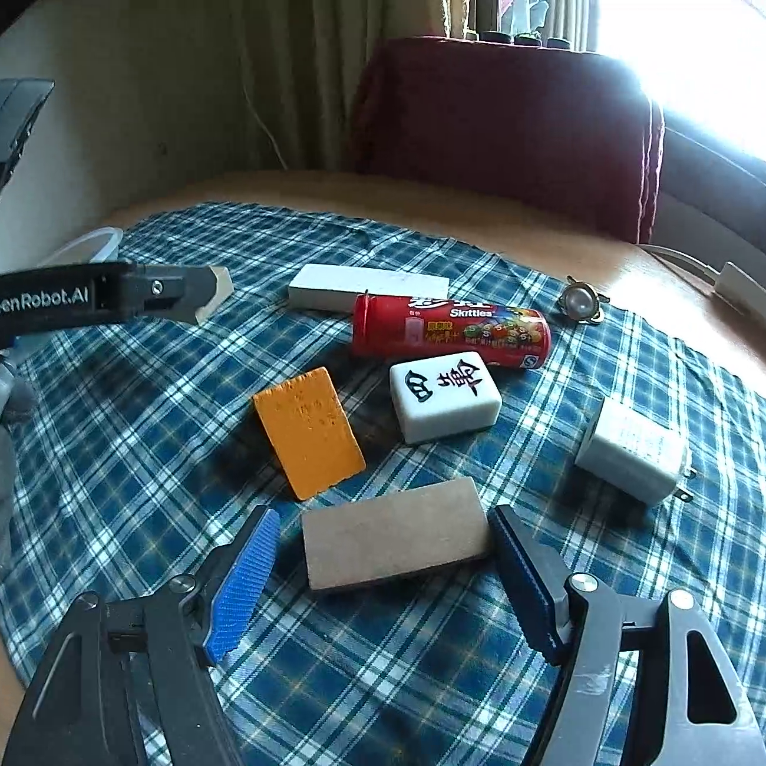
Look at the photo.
Scanning the picture left to right like English text, which would you reach first, the white block at x=450, y=395 or the white charger? Answer: the white block
If something struck the white charger on its right as seen in the photo, would the white charger move toward the middle or the edge of the frame? Answer: the middle
Which side of the orange block at x=306, y=423, left or right in the camera view, faces away from the white block at x=450, y=395? Answer: left
